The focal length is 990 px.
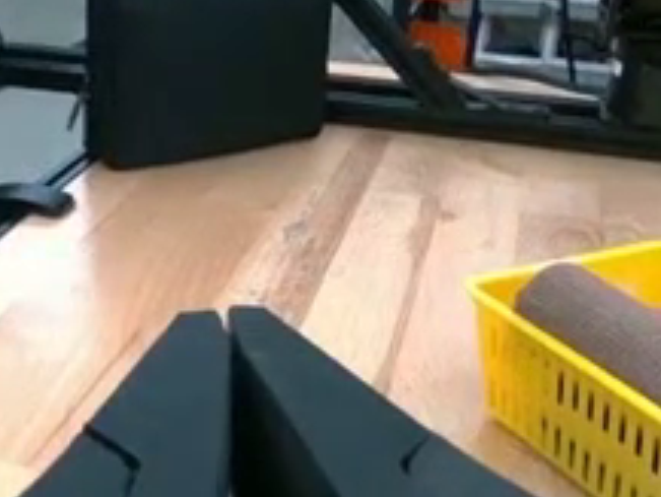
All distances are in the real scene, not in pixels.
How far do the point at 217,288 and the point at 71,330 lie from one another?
0.088 m

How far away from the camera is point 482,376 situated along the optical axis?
0.479 meters

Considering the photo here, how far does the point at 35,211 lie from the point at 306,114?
235 millimetres

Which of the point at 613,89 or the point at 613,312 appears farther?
the point at 613,89

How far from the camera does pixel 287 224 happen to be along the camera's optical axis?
2.003 feet

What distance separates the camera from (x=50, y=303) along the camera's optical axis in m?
0.495

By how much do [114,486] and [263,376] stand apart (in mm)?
23

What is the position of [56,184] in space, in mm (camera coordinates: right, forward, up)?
(-180, 630, 42)

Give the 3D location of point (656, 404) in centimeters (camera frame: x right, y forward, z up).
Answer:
(10.9, 37.5, -5.3)

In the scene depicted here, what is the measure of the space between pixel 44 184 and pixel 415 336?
26.4cm

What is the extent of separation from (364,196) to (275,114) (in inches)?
4.29

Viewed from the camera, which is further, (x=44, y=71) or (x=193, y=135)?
(x=44, y=71)

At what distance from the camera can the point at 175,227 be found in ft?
1.939

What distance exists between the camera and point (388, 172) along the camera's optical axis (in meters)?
0.707

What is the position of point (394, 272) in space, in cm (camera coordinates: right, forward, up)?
(3.2, 56.4, -1.3)

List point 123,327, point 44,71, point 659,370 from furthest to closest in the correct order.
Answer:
1. point 44,71
2. point 123,327
3. point 659,370

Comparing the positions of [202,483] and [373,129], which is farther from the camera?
[373,129]

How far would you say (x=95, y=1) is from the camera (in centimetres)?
63.0

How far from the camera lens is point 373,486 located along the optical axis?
0.220ft

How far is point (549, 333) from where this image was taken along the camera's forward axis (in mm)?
412

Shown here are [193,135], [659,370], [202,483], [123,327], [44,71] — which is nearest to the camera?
[202,483]

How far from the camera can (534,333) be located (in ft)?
1.336

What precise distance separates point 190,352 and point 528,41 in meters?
2.500
